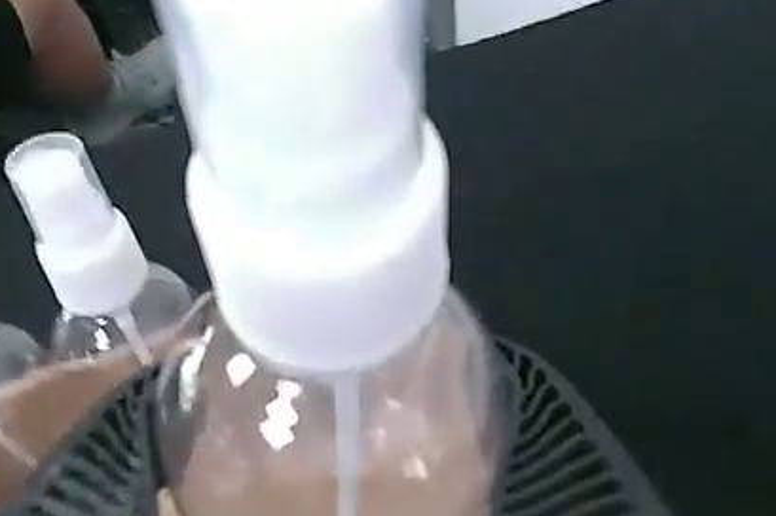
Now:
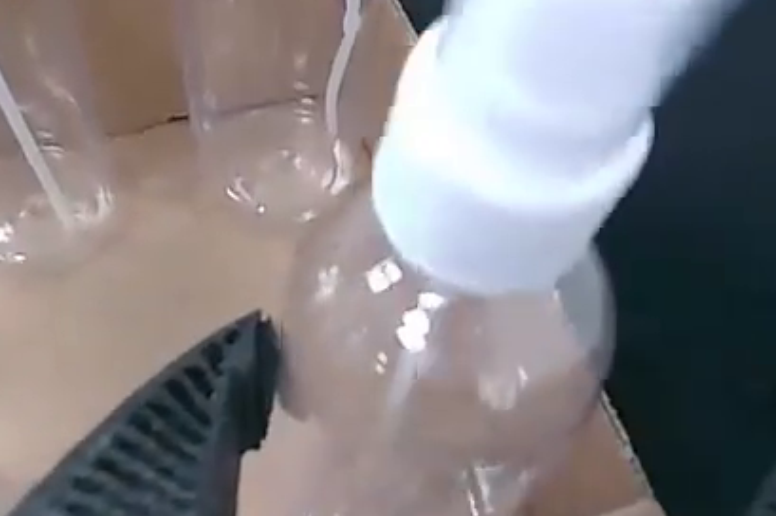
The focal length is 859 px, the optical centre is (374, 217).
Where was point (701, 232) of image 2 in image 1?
[696, 373]
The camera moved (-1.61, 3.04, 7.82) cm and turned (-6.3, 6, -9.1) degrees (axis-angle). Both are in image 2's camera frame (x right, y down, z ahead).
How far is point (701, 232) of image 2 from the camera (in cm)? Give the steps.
In image 1: (696, 373)
Lens distortion: small
With the camera's turn undone = (696, 373) rotated by (6.3, -6, 9.1) degrees = (573, 313)
Shift in x = 573 − 701 = -128 px
Pixels from centre = 573 − 374 = 199 px
Depth = (focal length × move right − pixels from centre × move ahead) ÷ shift = (859 × (-1.61) − 199 × 7.82) ÷ (-128) = (-1382.99 − 1556.18) ÷ (-128) = -2939.17 ÷ (-128) = 23.0 cm
